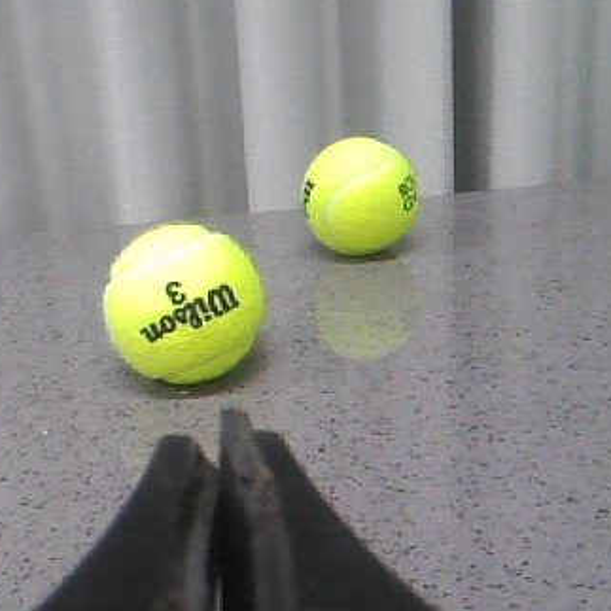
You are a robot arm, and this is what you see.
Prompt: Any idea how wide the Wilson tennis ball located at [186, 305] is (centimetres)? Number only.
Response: 6.7

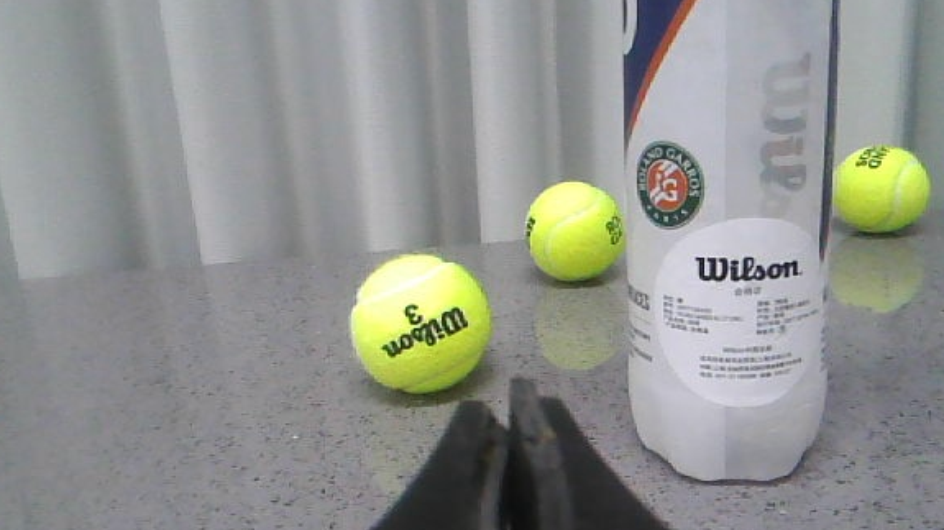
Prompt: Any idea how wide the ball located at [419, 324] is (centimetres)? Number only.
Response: 6.7

